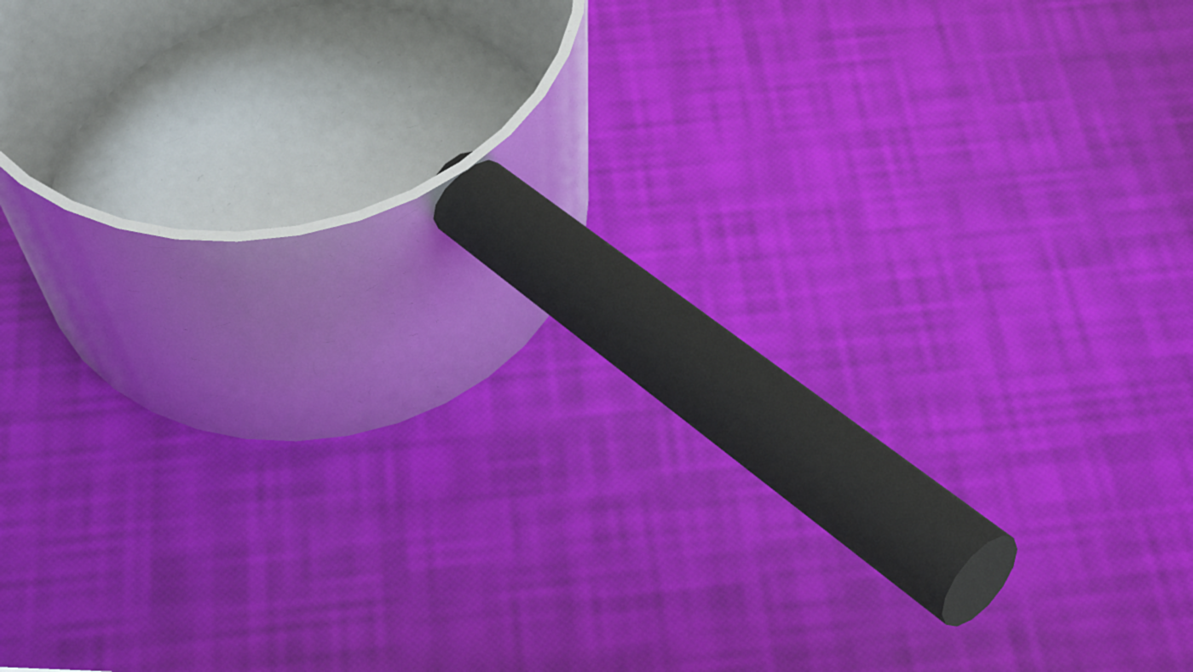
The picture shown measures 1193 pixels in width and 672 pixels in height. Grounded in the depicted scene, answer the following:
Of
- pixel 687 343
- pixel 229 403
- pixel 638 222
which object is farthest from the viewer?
pixel 638 222

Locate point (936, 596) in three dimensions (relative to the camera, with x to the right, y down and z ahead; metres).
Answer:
(0.067, 0.051, 0.402)

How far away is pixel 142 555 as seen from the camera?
21.50 inches

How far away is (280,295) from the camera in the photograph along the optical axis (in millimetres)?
506

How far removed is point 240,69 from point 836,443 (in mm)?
289

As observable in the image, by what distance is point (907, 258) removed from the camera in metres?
0.595

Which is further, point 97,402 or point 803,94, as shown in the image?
point 803,94

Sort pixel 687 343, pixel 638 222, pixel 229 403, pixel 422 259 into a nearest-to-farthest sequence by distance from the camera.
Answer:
pixel 687 343 → pixel 422 259 → pixel 229 403 → pixel 638 222

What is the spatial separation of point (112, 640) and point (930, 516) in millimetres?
235

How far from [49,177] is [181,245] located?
141mm

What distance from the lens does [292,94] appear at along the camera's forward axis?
63.2 centimetres

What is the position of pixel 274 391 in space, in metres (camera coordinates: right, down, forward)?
(-0.086, 0.015, 0.543)

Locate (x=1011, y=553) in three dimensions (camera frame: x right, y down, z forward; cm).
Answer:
(8.3, 4.4, 41.0)

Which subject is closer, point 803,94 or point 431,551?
point 431,551

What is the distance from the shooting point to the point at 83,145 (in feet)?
2.043

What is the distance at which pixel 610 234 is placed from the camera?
60.3 centimetres

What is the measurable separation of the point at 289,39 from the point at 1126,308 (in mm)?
271

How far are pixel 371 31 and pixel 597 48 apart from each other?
72 mm

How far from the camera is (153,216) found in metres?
0.606

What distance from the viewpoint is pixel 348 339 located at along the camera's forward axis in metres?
0.528

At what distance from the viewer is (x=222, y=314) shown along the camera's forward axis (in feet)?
1.682

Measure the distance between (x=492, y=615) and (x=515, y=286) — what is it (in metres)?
0.097

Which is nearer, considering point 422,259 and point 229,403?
point 422,259
